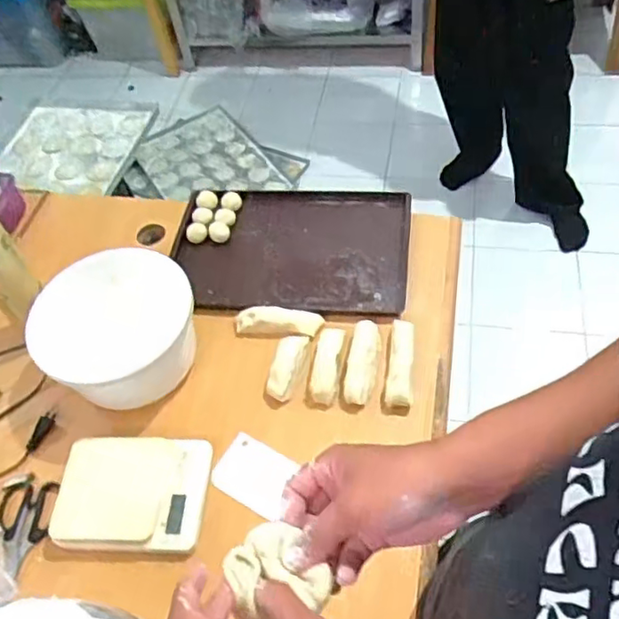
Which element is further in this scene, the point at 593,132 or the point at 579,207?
the point at 593,132

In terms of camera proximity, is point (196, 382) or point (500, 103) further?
point (500, 103)

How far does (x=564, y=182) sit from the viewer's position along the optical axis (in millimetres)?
1947

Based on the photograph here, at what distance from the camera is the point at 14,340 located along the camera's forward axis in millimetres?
995

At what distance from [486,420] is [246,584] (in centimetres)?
19.5

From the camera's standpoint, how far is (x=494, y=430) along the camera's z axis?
41.8 centimetres

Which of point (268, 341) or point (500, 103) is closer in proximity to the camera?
point (268, 341)

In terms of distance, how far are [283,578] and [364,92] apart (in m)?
2.306

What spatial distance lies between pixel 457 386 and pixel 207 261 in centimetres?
97.8

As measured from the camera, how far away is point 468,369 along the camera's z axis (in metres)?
1.728

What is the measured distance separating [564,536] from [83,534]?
59.6 cm

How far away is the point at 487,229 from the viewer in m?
1.964

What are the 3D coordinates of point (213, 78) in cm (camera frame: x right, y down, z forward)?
(-40.7, -97.5, 260.8)

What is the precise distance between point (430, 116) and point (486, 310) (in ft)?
2.787

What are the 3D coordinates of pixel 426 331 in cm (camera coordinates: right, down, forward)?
(16.2, 3.0, 85.8)

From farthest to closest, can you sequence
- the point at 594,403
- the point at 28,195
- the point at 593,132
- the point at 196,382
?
the point at 593,132, the point at 28,195, the point at 196,382, the point at 594,403

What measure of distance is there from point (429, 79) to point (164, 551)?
2.241 metres

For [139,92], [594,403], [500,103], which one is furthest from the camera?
[139,92]

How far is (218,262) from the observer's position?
98.1cm

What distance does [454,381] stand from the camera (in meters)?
1.720

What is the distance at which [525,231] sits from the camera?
1935mm

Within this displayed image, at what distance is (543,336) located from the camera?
1.698m

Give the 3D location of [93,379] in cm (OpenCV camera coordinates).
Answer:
(-26.2, 8.5, 75.0)
